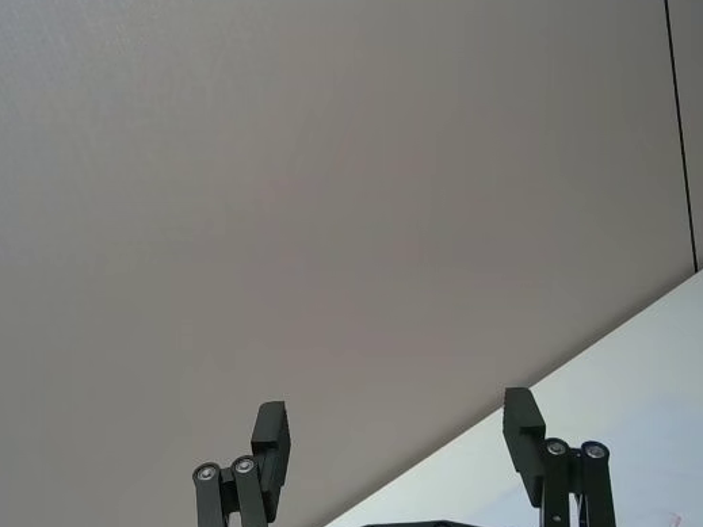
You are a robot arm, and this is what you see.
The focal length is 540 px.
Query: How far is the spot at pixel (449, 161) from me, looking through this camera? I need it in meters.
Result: The depth is 0.363 meters.
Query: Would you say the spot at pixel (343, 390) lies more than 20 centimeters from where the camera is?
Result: yes
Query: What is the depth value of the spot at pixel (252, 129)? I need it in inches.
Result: The depth is 11.7 inches.
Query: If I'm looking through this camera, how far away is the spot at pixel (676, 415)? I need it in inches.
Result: Looks like 13.8 inches.
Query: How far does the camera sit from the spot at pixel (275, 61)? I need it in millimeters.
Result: Estimated at 292 millimeters.
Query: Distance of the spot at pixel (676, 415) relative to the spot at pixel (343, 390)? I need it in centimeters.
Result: That's roughly 22.3 centimeters.
